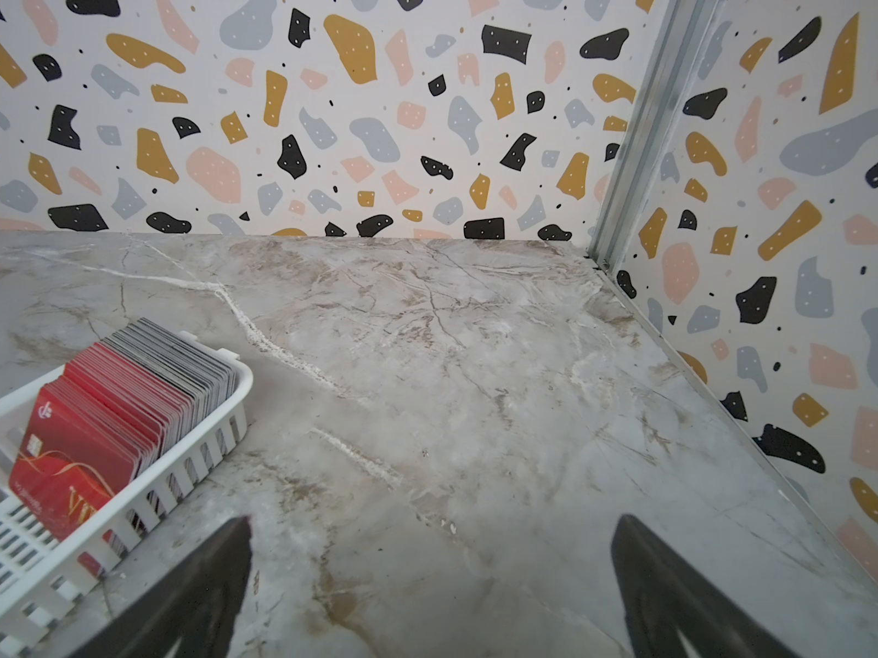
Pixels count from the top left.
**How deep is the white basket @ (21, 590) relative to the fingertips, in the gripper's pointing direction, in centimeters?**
1.4

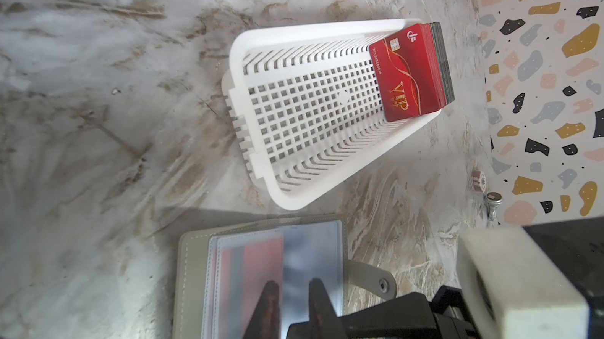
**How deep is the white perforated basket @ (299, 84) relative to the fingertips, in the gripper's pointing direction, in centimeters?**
15.8

